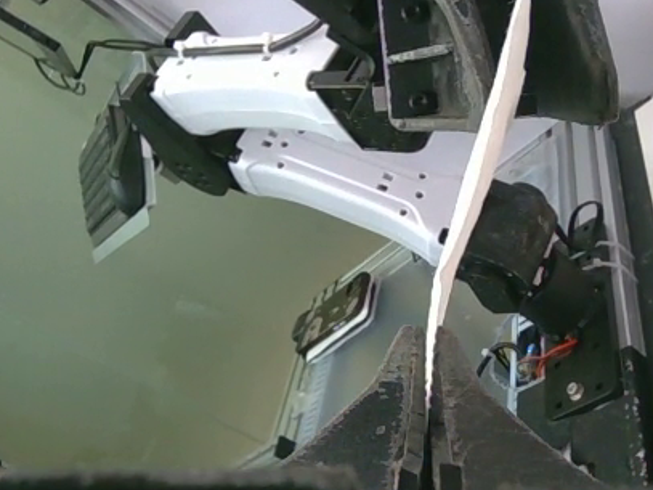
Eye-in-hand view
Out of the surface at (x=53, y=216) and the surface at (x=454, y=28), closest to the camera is the surface at (x=454, y=28).
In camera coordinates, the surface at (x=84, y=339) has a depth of 138.1 centimeters.
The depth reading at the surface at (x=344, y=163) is 55.6 centimeters.
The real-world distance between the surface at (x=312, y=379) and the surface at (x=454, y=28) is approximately 82.4 centimeters.
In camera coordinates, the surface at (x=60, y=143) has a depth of 109.7 centimeters.
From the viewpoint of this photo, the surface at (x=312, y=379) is 97.7 centimeters away.
